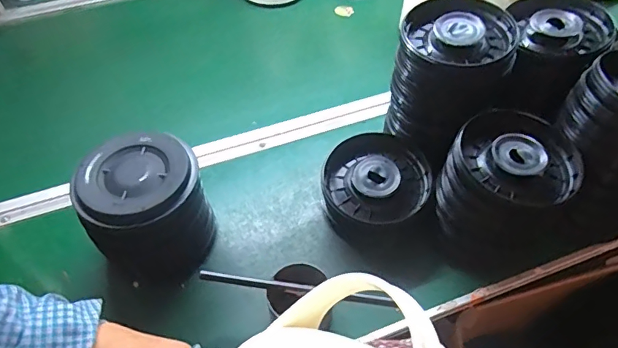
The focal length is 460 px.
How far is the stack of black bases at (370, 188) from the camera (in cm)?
60.7
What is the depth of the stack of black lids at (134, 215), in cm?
55.8
